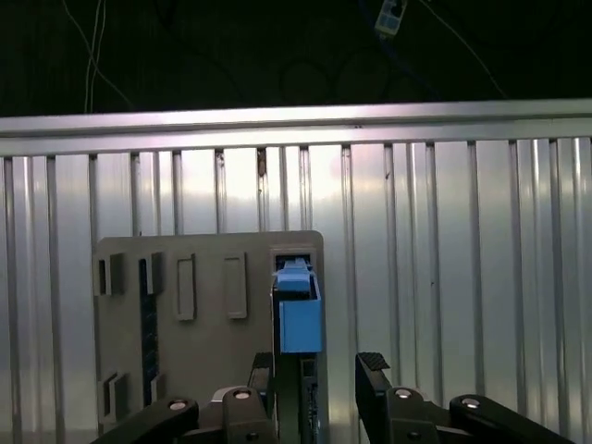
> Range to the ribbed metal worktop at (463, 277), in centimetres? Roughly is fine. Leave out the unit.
35
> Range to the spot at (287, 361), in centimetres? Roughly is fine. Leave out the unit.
19
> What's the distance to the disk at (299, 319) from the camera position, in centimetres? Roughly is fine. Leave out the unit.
18
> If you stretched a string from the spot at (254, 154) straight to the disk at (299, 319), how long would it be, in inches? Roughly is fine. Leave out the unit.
8
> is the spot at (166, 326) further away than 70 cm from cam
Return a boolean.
False
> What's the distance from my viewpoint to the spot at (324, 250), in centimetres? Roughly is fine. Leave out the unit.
35
